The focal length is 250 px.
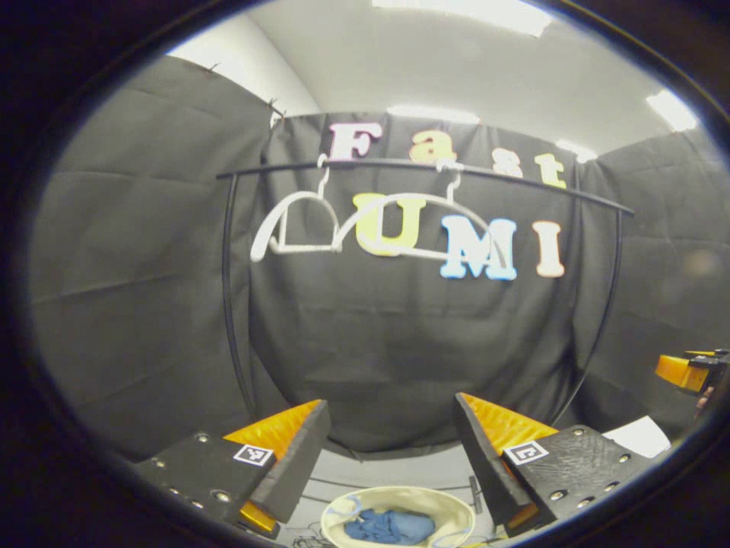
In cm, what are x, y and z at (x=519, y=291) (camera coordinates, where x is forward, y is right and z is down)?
(105.5, 78.4, 9.7)

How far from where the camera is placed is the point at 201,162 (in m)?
0.817

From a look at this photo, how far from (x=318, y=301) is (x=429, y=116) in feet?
4.353

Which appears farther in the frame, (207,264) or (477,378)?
(477,378)

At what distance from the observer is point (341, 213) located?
1.206m

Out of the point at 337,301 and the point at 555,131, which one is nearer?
the point at 337,301

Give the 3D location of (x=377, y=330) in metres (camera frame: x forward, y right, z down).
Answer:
(1.152, 0.058, 0.313)

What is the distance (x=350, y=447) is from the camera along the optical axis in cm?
122.0

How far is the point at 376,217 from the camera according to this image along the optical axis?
114.7 cm

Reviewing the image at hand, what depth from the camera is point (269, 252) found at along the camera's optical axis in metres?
1.181

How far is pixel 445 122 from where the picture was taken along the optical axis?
1078 mm

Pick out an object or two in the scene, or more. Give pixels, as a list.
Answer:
- hamper [462,511]

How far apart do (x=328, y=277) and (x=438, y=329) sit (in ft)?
1.989

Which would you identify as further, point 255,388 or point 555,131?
point 555,131

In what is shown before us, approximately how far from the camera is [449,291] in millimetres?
1105

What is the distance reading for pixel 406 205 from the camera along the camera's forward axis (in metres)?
1.160

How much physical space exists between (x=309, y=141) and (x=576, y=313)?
1.854 metres

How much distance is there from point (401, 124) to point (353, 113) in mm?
304
